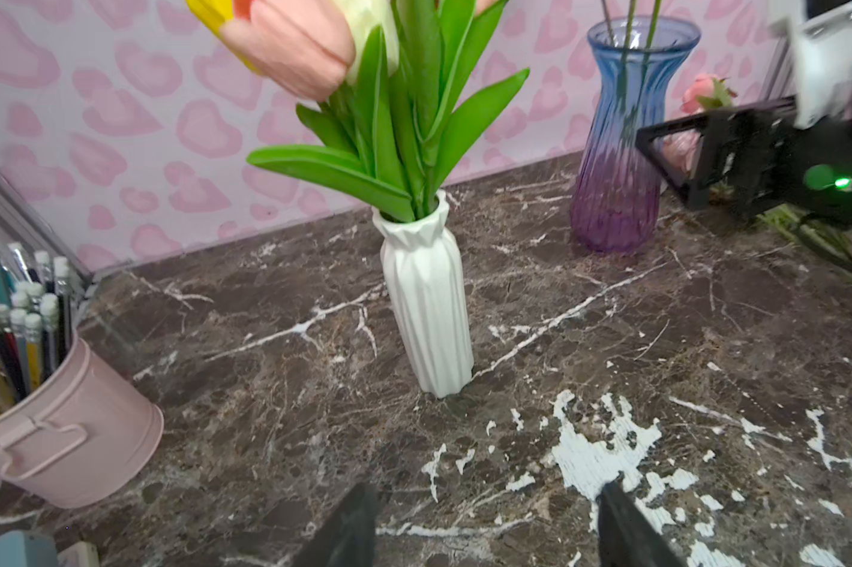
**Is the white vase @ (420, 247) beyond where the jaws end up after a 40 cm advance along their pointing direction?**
no

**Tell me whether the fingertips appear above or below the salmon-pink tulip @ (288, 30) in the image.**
below

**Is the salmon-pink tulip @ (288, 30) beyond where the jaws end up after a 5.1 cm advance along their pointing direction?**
yes

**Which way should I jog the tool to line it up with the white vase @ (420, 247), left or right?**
left

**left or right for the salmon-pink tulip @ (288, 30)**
left

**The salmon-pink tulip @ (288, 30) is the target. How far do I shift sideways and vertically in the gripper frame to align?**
left: 6.6 cm / up: 9.6 cm

